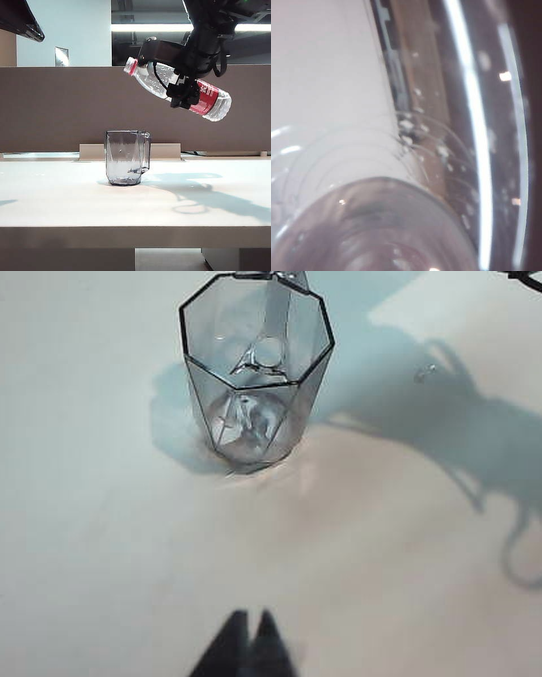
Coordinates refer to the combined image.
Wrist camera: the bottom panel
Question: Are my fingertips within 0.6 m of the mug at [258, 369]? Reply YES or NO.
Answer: YES

